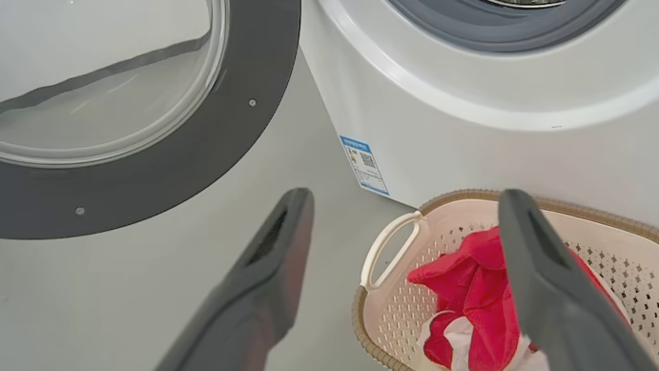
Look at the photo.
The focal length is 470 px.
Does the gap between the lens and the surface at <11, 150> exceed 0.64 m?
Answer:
no
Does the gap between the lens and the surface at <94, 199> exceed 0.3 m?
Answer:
yes
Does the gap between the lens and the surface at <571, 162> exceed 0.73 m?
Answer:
no
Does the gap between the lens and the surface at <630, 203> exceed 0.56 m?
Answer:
no
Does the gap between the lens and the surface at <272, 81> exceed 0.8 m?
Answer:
no
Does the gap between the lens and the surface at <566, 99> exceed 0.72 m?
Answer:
no
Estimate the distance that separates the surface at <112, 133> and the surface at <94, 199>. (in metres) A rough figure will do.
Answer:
Estimated: 0.07 m.
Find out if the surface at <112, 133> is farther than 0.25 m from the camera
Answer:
yes
